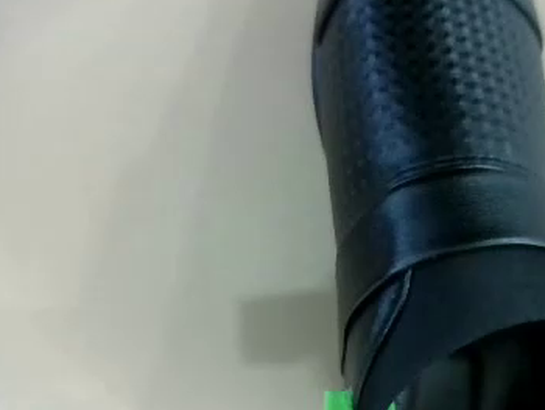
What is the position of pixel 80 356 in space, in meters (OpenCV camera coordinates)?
(-0.088, 0.065, 0.239)

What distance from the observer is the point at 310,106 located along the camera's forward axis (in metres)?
0.220

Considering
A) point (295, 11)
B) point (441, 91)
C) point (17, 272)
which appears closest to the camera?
point (441, 91)

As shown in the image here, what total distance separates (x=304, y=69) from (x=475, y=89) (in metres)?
0.094

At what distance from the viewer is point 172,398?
0.237m

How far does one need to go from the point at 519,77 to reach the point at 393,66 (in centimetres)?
3.5

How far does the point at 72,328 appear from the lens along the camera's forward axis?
239mm

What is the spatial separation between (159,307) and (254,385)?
0.052 metres

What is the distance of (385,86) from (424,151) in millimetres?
23

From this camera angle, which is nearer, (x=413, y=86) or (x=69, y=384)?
(x=413, y=86)

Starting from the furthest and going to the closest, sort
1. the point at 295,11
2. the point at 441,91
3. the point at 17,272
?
the point at 17,272 > the point at 295,11 > the point at 441,91

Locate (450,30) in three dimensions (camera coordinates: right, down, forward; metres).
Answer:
(0.047, -0.048, 0.143)

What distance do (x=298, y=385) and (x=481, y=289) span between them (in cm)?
13.5

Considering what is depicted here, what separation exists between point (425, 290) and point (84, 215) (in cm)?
16.3

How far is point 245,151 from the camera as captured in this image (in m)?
0.224

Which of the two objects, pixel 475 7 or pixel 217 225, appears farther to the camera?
pixel 217 225

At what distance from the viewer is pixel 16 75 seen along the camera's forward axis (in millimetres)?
231

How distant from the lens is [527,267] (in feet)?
0.377

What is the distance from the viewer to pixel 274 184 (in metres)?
0.224

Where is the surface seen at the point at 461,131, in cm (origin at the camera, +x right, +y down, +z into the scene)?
(4.6, -1.9, 13.2)

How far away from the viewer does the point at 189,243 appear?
230 mm

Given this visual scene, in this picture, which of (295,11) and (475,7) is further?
(295,11)

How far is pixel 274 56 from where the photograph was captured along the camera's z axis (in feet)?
0.720
